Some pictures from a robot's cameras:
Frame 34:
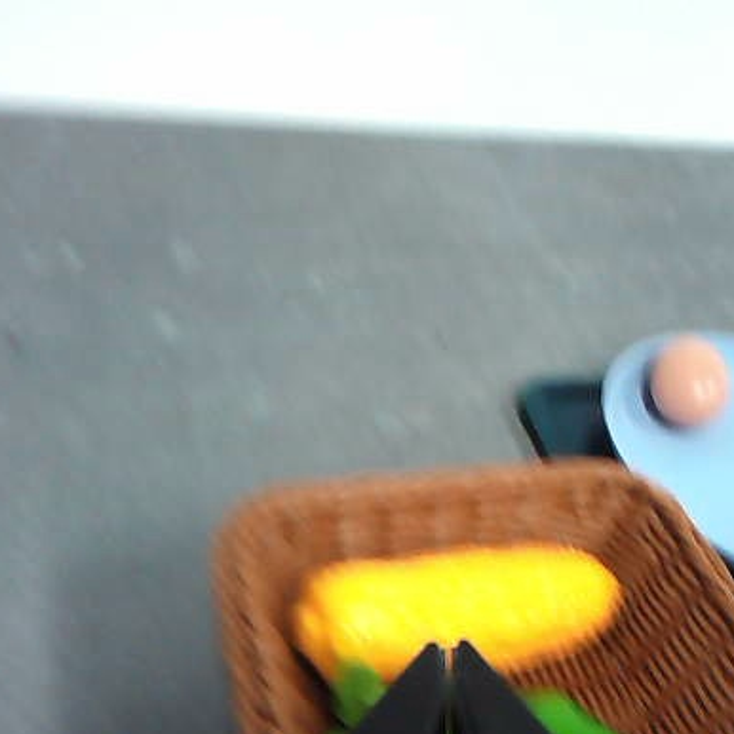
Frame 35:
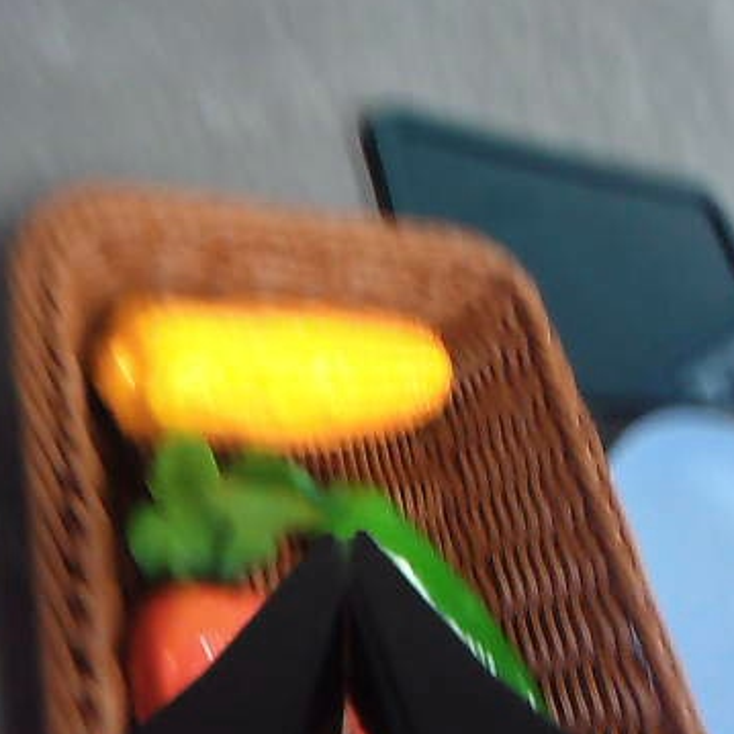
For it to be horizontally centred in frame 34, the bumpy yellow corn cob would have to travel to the left.
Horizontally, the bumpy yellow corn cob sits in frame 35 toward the left.
